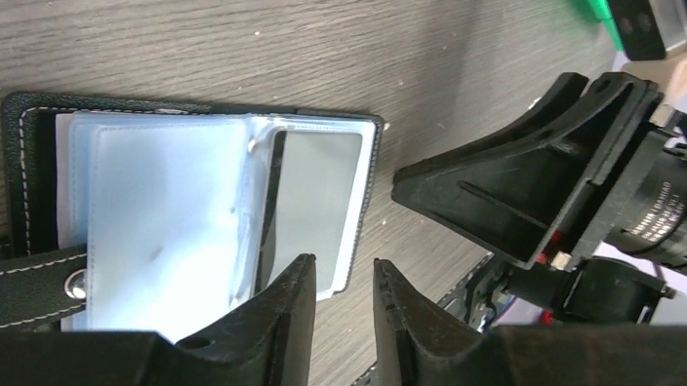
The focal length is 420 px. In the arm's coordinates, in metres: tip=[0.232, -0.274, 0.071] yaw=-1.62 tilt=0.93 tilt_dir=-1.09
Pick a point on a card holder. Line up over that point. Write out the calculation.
Card holder: at (12, 270)
Going straight down, the gripper lands at: (261, 223)
Gap right in the image ~ -0.083 m
Gap up in the image ~ 0.021 m, after correcting for the viewing angle (in raw pixels, the point is below the landing spot)
Image right, in the arm's axes = (cos(yaw), sin(yaw)) = (cos(-1.62), sin(-1.62)) = (-0.049, -0.999)
Image up, in the arm's axes = (-sin(yaw), cos(yaw)) = (0.999, -0.049)
Move = gap right * image right + gap up * image up = -0.083 * (-0.049, -0.999) + 0.021 * (0.999, -0.049) = (0.025, 0.082) m
Goal = tip + move = (0.232, -0.274) + (0.025, 0.082) = (0.257, -0.192) m
Distance to move = sqrt(0.025**2 + 0.082**2) = 0.086 m
Already lined up (within 0.02 m)? 0.086 >= 0.02, so no
